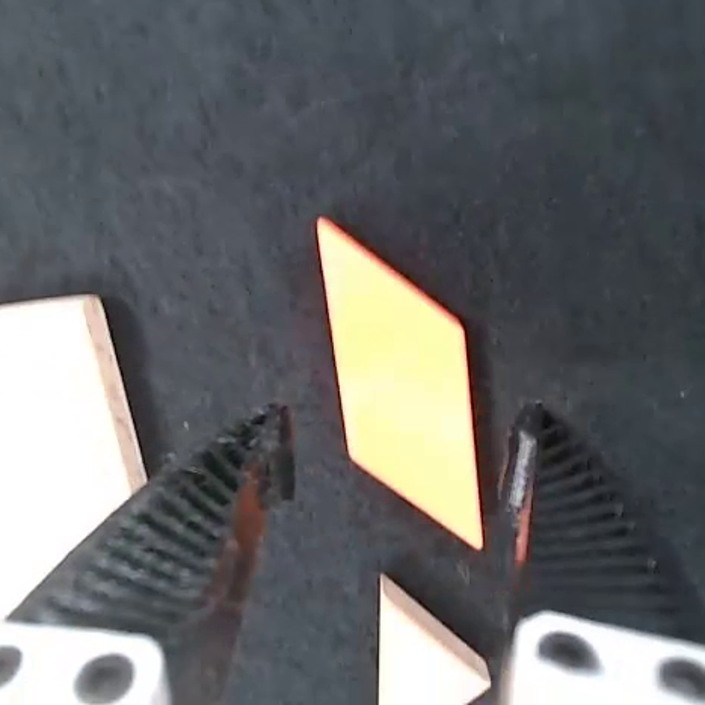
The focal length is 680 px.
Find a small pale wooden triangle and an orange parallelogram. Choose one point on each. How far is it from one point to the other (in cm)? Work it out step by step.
Small pale wooden triangle: pixel (427, 666), depth: about 15.0 cm
Orange parallelogram: pixel (397, 343), depth: about 13.2 cm
Difference in the image plane: about 7.1 cm
Depth difference = 15.0 - 13.2 = 1.8 cm
Straight-line distance = sqrt(difference in the image plane^2 + depth difference^2) = sqrt(7.1^2 + 1.8^2) = 7.3 cm
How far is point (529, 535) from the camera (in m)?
0.094
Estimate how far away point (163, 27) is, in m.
0.127
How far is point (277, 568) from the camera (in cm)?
15.6
